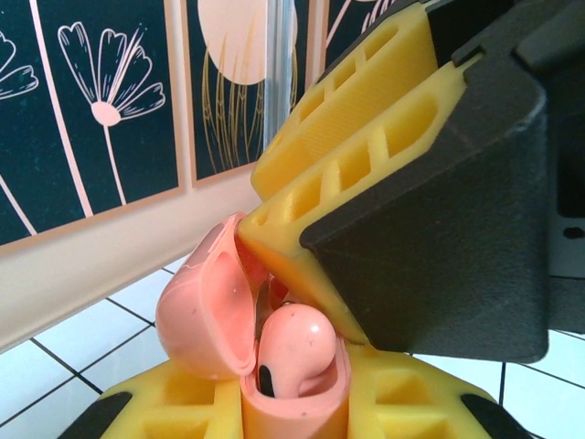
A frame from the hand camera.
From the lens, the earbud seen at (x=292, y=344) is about 7 cm away.
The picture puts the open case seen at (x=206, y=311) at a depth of 7 cm.
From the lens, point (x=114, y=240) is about 54 cm away.
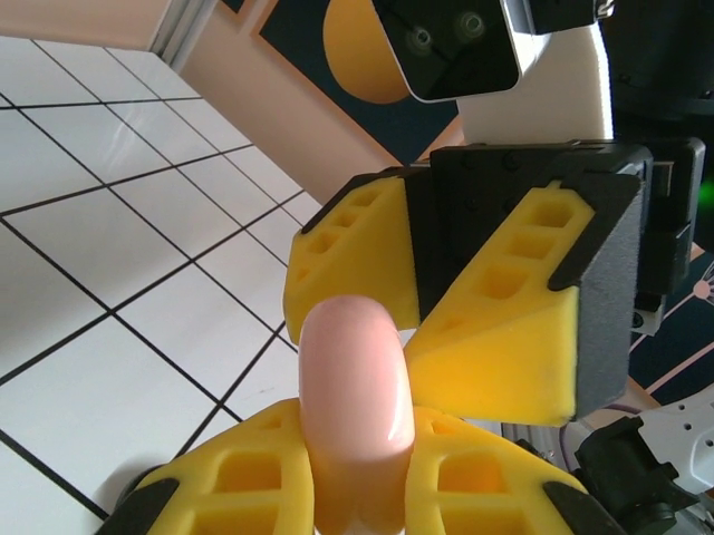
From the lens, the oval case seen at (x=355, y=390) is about 7 cm away.
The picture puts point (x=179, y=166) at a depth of 48 cm.
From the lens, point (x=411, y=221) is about 15 cm away.
